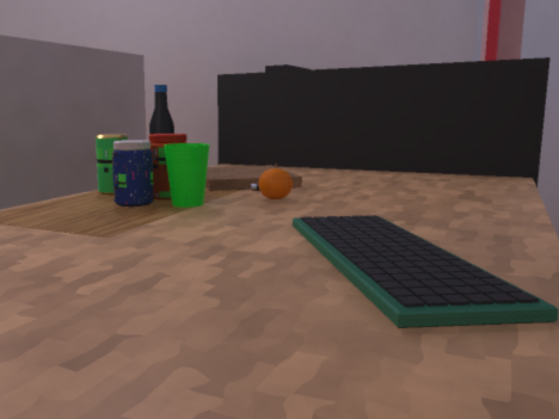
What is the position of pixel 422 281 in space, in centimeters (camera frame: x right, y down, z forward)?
(12.5, 6.4, 48.7)

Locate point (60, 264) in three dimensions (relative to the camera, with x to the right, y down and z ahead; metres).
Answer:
(-0.248, 0.063, 0.556)

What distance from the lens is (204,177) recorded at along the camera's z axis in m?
0.91

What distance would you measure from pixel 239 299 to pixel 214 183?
64.0 centimetres

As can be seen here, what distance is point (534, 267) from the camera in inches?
23.53

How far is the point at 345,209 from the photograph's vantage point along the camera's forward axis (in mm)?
907

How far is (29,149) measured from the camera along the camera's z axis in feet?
4.17

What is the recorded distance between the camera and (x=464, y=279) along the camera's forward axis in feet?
1.62

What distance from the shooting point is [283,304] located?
46.2 centimetres

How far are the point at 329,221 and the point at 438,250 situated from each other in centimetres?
17.3

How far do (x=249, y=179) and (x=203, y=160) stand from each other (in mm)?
226

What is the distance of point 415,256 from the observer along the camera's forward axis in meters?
0.57

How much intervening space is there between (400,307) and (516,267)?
0.23m

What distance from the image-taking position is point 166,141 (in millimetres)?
947

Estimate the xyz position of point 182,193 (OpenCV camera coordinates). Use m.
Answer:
(-0.173, -0.028, 0.893)

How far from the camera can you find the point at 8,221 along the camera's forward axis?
0.76 meters
